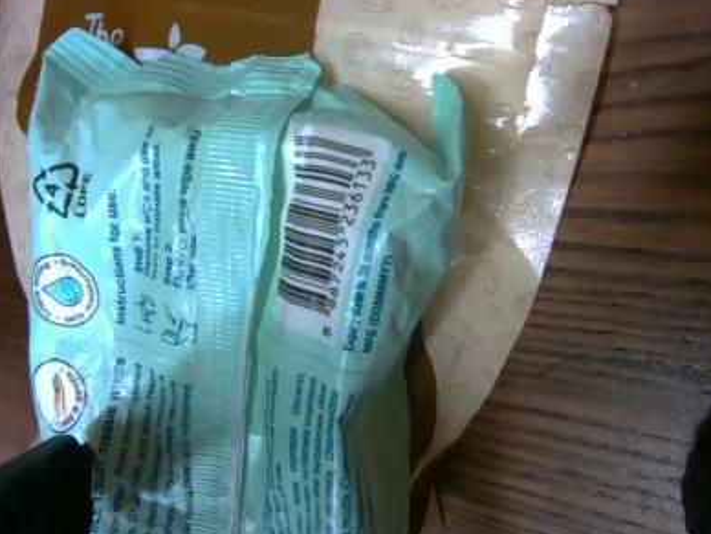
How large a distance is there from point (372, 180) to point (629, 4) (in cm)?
4.5

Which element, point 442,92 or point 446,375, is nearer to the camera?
point 442,92

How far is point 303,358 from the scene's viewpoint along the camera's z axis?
0.086 meters

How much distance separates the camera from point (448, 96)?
0.279ft

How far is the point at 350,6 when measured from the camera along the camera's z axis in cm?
9.3

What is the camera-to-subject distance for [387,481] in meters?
0.095

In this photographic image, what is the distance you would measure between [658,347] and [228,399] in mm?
69

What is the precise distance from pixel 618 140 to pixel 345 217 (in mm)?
44

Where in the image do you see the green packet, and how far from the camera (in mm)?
(242, 292), 90 mm

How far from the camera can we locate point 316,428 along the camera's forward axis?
0.086 m

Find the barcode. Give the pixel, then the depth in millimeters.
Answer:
(325, 226), 83 millimeters

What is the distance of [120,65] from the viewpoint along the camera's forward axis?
0.108m

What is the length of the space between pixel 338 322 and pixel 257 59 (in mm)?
48

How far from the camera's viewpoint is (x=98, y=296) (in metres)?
0.101

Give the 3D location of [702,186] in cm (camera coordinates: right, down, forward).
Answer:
(5.1, -1.2, 8.2)

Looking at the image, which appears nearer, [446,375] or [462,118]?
[462,118]

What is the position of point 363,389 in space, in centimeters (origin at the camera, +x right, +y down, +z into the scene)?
(0.1, 1.7, 8.4)

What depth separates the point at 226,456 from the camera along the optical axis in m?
0.097
